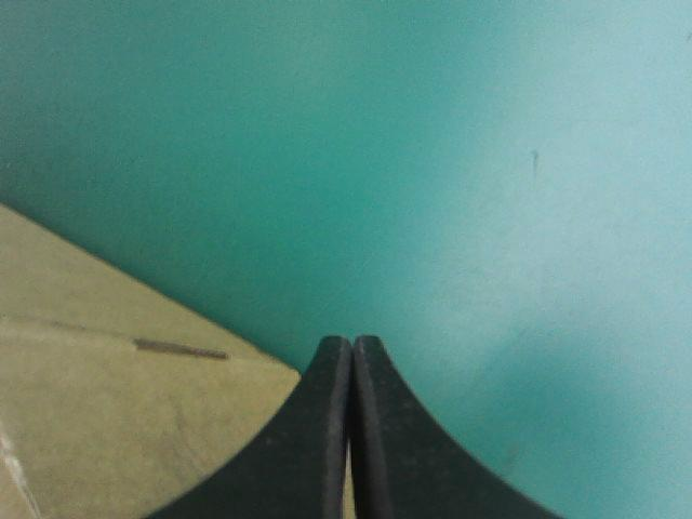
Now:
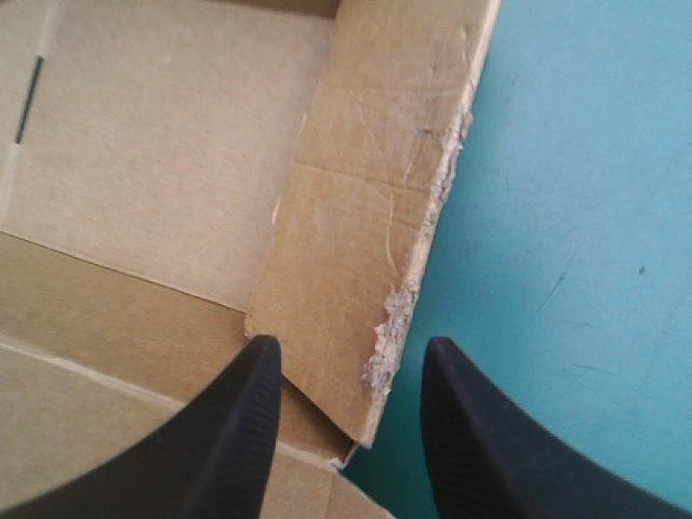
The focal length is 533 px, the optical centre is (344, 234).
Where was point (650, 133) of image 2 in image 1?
[454, 345]
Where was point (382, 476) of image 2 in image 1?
out of view
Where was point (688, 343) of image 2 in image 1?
out of view
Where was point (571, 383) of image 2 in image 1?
out of view
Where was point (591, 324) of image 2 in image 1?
out of view
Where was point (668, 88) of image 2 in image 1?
[476, 301]
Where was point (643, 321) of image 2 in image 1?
out of view
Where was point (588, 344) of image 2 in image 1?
out of view
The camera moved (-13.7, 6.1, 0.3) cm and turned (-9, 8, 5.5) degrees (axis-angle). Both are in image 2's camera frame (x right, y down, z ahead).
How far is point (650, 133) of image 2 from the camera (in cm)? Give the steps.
In image 1: (454, 345)
Lens distortion: small
Corrected for the turn = (454, 345) rotated by (9, -8, -5.5) degrees = (383, 251)
Parallax in x = 383 - 650 = -267 px
Pixels from centre = 383 - 344 = 39 px
Depth = (focal length × move right - pixels from centre × move ahead) / parallax = (533 × (-13.7) - 39 × 0.3) / (-267) = (-7302.1 - 11.7) / (-267) = -7313.8 / (-267) = 27.4 cm
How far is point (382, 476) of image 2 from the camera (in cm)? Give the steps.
In image 1: out of view, so can't triangulate
Depth ≈ 30.0 cm
